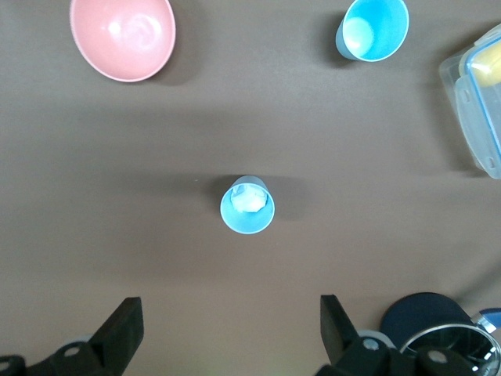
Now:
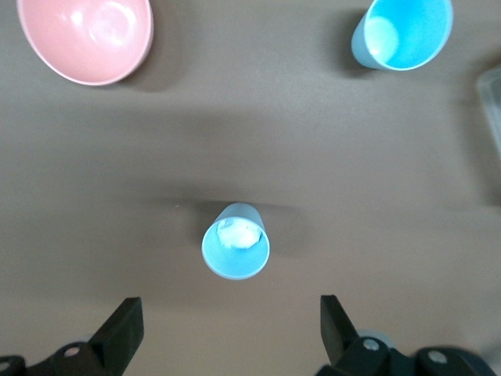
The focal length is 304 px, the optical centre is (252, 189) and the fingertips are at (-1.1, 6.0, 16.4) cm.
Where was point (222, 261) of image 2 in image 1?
[236, 221]
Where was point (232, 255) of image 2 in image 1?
[243, 217]
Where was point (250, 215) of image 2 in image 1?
[258, 183]
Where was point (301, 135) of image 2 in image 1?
[297, 117]
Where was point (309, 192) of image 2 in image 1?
[305, 164]
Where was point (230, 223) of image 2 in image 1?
[241, 191]
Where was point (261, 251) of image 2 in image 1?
[268, 212]
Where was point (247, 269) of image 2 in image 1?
[257, 227]
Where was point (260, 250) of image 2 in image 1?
[266, 212]
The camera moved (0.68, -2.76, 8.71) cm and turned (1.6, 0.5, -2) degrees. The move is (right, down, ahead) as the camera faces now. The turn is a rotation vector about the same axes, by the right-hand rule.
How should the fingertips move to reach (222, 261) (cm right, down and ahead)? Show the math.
Match in image 1: (236, 221)
Lens distortion: small
With the camera's turn undone = (236, 221) rotated by (-1.6, -0.5, 2) degrees = (232, 229)
Disparity in y = 229 − 261 = -32 px
Pixels from centre = 229 − 189 = 40 px
Depth = (focal length × move down − pixels from centre × move ahead) / disparity = (304 × (-2.76) − 40 × 8.71) / (-32) = (-839.04 − 348.4) / (-32) = -1187.44 / (-32) = 37.1 cm
Right of the camera = (x − centre x) × depth / focal length = (222 − 252) × 37.1 / 304 = -3.7 cm
Down from the camera = (y − centre y) × depth / focal length = (261 − 189) × 37.1 / 304 = 8.8 cm
From the fingertips = (right, down, depth) − fingertips = (-3.7, 8.8, 37.1) − (-1.1, 6.0, 16.4) = (-2.6, 2.8, 20.7) cm
If I closed now, would that point be between the fingertips? no
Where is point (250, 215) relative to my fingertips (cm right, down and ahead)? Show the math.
Match in image 1: (258, 183)
Lens distortion: small
With the camera's turn undone = (258, 183) rotated by (-1.6, -0.5, 2) degrees = (255, 192)
Disparity in y = 192 − 215 = -23 px
Pixels from centre = 192 − 189 = 3 px
Depth = (focal length × move down − pixels from centre × move ahead) / disparity = (304 × (-2.76) − 3 × 8.71) / (-23) = (-839.04 − 26.13) / (-23) = -865.17 / (-23) = 37.6 cm
Right of the camera = (x − centre x) × depth / focal length = (250 − 252) × 37.6 / 304 = -0.2 cm
Down from the camera = (y − centre y) × depth / focal length = (215 − 189) × 37.6 / 304 = 3.2 cm
From the fingertips = (right, down, depth) − fingertips = (-0.2, 3.2, 37.6) − (-1.1, 6.0, 16.4) = (0.9, -2.8, 21.2) cm
If I closed now, would that point be between the fingertips? no
